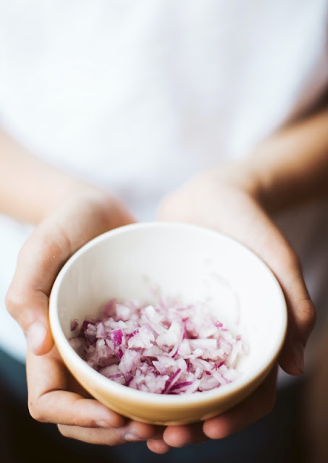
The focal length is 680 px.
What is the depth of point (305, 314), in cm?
35.9
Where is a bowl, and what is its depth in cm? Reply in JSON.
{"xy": [184, 281], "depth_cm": 40.9}
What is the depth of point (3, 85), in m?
0.443
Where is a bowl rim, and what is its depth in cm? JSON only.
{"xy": [149, 395], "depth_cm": 30.5}
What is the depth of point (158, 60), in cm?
43.9
